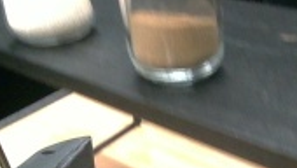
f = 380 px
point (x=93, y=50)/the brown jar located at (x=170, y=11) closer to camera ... brown jar located at (x=170, y=11)
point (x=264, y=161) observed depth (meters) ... 0.177
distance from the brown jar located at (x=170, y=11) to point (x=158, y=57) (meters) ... 0.028
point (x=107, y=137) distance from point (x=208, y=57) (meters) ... 0.356
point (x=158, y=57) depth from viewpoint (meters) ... 0.226
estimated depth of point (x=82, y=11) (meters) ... 0.320
